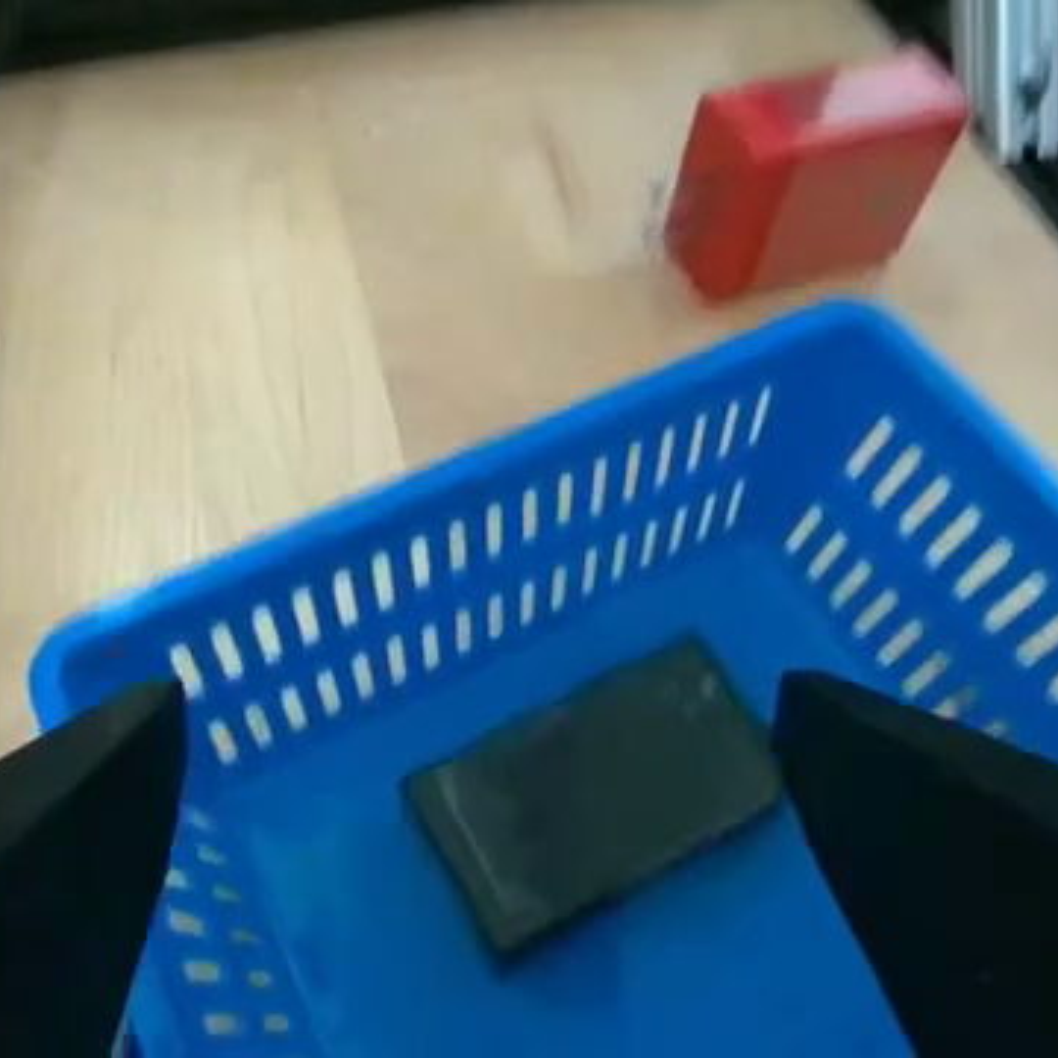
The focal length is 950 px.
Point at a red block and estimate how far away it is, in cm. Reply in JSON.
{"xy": [809, 177], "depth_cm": 21.7}
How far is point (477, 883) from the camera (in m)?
0.160
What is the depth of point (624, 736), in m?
0.170
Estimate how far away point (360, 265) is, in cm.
25.5
